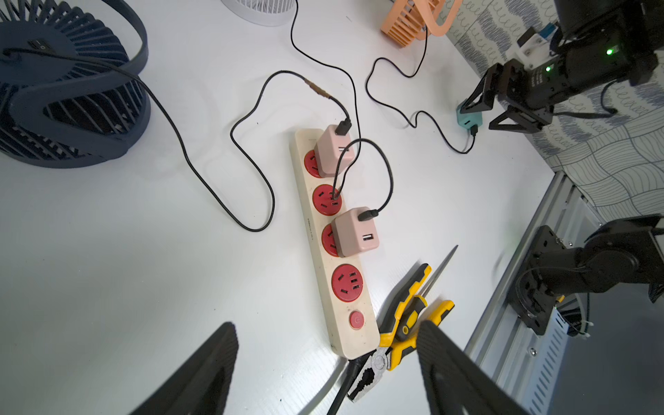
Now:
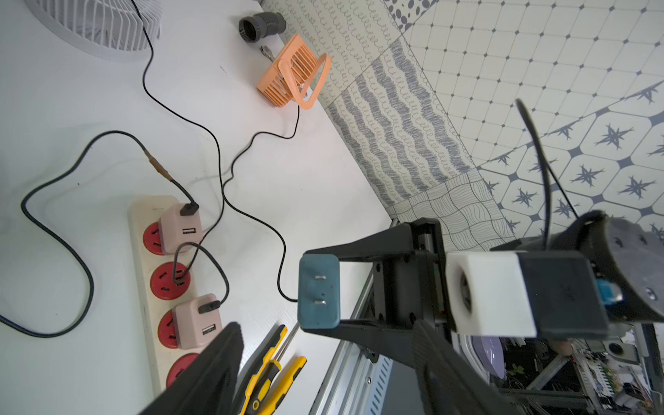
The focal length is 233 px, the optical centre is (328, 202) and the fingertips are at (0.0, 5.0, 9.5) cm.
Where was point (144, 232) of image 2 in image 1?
[304, 158]
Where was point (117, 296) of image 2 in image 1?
[288, 210]
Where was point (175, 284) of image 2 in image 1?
[331, 203]
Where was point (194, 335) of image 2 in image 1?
[357, 240]
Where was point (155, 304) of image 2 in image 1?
[318, 217]
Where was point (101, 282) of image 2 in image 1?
[278, 198]
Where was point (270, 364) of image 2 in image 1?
[416, 298]
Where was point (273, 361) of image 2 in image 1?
[418, 296]
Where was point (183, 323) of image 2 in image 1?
[343, 232]
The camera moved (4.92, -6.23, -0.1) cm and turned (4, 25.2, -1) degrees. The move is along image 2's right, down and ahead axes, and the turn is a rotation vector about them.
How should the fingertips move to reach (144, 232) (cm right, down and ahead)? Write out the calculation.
In image 1: (304, 158)
Lens distortion: small, but non-square pixels can throw off triangulation
Estimated depth ≈ 24.2 cm
Right of the camera = (x - centre x) · depth / focal length = (144 - 328) · 24.2 / 233 = -19.1 cm
Down from the camera = (y - centre y) · depth / focal length = (232 - 202) · 24.2 / 233 = 3.1 cm
From the fingertips = (right, down, depth) - fingertips = (-19.1, 3.1, 24.2) - (0.0, 5.0, 9.5) = (-19.1, -1.9, 14.7) cm
Between the fingers? no
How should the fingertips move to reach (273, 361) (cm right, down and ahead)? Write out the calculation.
In image 1: (418, 296)
Lens distortion: small, but non-square pixels can throw off triangulation
Estimated depth ≈ 30.2 cm
Right of the camera ≈ -7.1 cm
Down from the camera ≈ 19.4 cm
From the fingertips = (right, down, depth) - fingertips = (-7.1, 19.4, 30.2) - (0.0, 5.0, 9.5) = (-7.1, 14.4, 20.7) cm
Between the fingers? no
